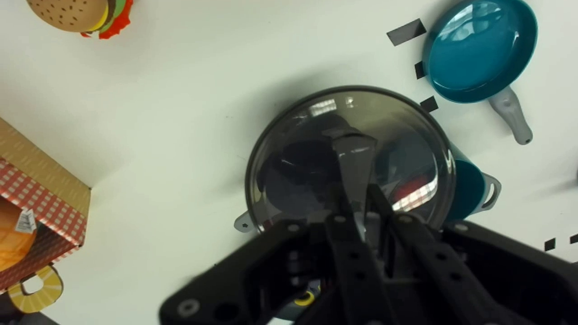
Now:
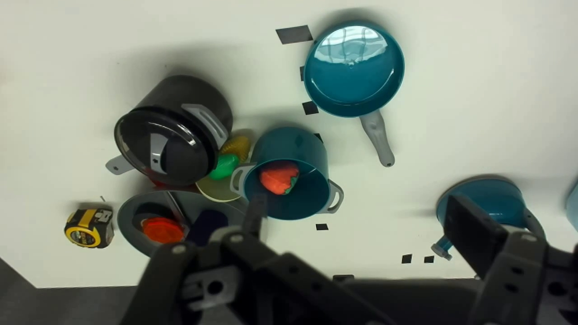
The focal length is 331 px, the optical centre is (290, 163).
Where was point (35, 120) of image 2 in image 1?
[147, 200]
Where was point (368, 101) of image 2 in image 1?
[495, 78]
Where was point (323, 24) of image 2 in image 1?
[437, 11]
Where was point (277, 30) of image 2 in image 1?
[388, 33]
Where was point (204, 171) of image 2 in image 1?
hidden
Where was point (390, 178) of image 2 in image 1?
[523, 157]
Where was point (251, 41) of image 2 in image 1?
[362, 53]
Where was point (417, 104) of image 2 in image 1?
[546, 67]
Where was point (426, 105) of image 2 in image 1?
[556, 66]
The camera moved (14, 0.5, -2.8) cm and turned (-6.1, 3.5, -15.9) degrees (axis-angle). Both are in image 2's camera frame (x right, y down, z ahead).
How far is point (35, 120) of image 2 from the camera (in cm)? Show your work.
Match in image 1: (147, 200)
Lens distortion: small
Corrected for the turn = (147, 200) rotated by (6.1, -3.5, 15.9) degrees = (123, 121)
Parallax in x = 123 - 35 = 88 px
Pixels from centre = 123 - 290 = -167 px
Depth = (focal length · move right - pixels from centre · move ahead) / parallax = (331 · 14 - (-167) · (-2.8)) / 88 = (4634 - 467.6) / 88 = 4166.4 / 88 = 47.3 cm
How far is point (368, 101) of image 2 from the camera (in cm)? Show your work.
Match in image 1: (495, 78)
Lens distortion: small
Corrected for the turn = (495, 78) rotated by (6.1, -3.5, 15.9) degrees = (492, 100)
Parallax in x = 492 - 368 = 124 px
Pixels from centre = 492 - 290 = 202 px
Depth = (focal length · move right - pixels from centre · move ahead) / parallax = (331 · 14 - 202 · (-2.8)) / 124 = (4634 - (-565.6)) / 124 = 5199.6 / 124 = 41.9 cm
